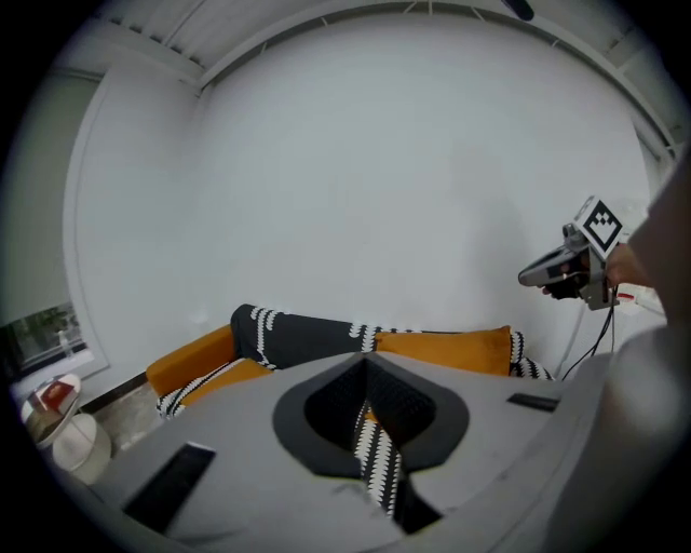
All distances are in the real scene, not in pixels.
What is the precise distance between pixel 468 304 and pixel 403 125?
79.0cm

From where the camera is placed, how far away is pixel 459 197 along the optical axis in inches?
20.80

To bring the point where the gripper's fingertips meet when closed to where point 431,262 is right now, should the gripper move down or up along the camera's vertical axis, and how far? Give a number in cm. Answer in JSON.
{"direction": "up", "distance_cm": 9.2}

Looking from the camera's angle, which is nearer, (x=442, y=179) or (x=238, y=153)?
(x=442, y=179)

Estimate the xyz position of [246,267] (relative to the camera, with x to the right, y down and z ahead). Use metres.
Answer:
(-0.611, -0.031, 0.837)

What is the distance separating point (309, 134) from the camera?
622mm

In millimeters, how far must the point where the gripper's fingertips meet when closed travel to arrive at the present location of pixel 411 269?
571

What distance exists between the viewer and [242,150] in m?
0.73

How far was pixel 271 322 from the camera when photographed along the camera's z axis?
2.601 ft

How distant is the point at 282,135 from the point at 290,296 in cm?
84.4

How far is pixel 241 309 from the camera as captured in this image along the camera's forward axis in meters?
0.88

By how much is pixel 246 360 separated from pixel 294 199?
0.81 m

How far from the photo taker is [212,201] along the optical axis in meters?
0.84

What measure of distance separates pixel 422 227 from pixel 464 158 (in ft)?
1.12

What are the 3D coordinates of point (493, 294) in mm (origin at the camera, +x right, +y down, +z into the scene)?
(587, 91, 553)

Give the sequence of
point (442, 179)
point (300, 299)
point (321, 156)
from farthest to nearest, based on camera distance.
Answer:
point (300, 299) > point (321, 156) > point (442, 179)

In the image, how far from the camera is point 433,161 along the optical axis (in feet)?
1.73

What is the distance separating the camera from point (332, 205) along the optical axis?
0.66 metres

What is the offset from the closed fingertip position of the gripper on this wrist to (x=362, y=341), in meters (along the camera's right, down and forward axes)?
(0.031, 0.246, 0.561)

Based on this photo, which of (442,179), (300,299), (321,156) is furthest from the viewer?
(300,299)

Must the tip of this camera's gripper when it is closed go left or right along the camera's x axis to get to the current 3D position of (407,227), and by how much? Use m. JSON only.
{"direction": "right", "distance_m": 0.203}

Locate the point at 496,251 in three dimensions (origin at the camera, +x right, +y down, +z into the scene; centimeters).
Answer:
(56.9, -8.6, 52.4)

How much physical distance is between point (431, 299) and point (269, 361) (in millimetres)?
867

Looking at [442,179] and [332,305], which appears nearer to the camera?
[442,179]

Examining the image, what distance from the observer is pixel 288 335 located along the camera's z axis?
0.76 m

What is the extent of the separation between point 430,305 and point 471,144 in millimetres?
694
